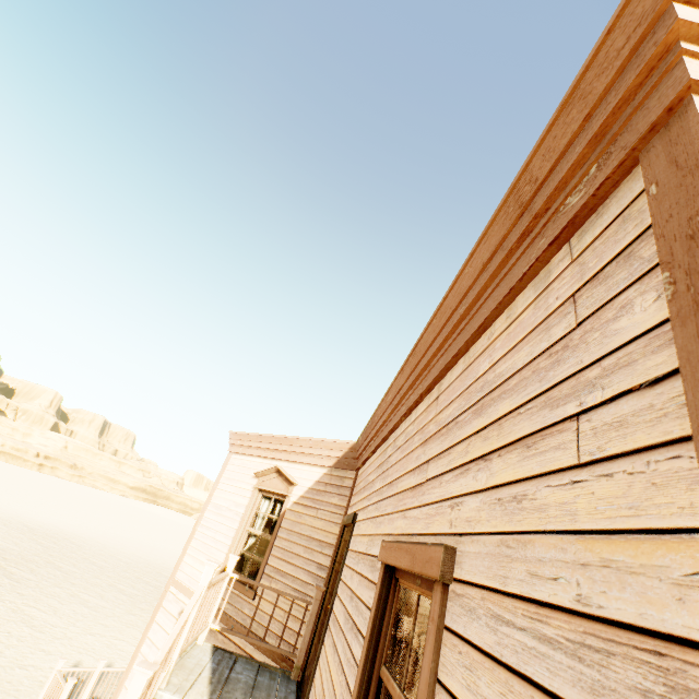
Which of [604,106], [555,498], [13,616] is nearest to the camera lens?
[555,498]

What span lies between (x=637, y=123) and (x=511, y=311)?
0.84m

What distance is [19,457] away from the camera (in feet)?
244

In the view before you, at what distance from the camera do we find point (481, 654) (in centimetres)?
109

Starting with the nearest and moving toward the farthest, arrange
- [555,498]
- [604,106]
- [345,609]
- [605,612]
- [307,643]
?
[605,612] < [555,498] < [604,106] < [345,609] < [307,643]

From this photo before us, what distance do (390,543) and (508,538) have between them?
140cm

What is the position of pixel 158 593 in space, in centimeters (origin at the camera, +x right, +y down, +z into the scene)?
(-1133, 1451, 2078)

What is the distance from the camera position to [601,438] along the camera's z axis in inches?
35.3

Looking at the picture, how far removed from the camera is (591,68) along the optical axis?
1301 mm

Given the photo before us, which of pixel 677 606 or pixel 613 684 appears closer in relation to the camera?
pixel 677 606

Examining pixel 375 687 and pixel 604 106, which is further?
pixel 375 687

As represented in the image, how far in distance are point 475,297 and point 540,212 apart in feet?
2.09

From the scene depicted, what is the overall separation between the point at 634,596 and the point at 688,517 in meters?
0.19

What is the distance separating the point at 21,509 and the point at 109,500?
45135mm

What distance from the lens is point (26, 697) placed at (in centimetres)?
867

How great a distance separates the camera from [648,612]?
2.12 ft

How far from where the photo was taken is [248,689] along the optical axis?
4.16m

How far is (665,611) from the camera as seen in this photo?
617 millimetres

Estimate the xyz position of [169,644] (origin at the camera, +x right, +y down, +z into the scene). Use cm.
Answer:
(-172, 284, 336)

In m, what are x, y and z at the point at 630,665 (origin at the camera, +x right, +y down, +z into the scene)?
(0.52, 0.58, 0.64)

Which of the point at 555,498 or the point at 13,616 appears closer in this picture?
the point at 555,498

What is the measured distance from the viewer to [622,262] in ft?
3.43

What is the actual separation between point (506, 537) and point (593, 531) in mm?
396
